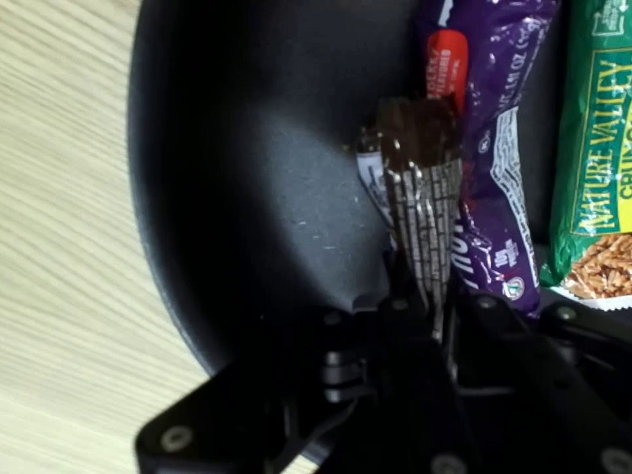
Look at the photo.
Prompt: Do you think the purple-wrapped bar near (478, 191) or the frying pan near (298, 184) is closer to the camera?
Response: The purple-wrapped bar

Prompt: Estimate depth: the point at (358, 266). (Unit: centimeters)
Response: 21.4cm

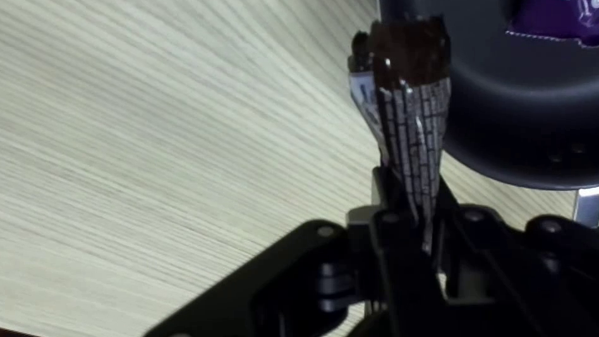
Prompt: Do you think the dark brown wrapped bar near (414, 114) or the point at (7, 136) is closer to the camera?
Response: The dark brown wrapped bar near (414, 114)

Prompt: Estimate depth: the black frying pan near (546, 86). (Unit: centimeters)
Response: 27.2cm

